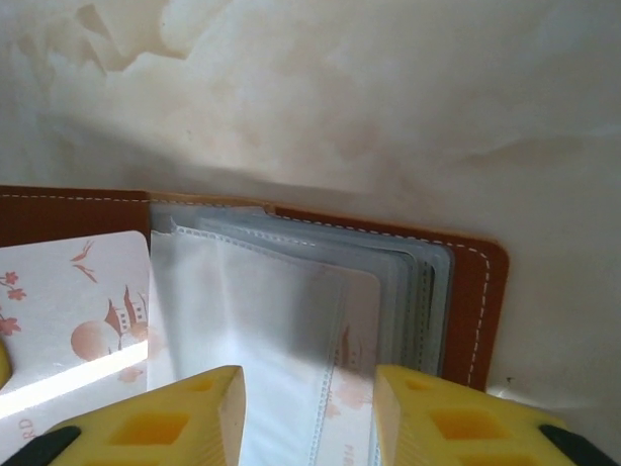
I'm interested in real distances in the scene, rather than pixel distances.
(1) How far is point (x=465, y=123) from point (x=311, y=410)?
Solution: 8.1 cm
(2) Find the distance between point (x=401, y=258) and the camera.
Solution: 8.6 cm
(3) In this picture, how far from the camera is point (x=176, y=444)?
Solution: 5.9 cm
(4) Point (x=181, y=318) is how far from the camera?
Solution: 12.0 cm
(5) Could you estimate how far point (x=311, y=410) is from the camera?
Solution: 10.6 cm
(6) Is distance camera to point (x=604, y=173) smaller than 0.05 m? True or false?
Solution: false
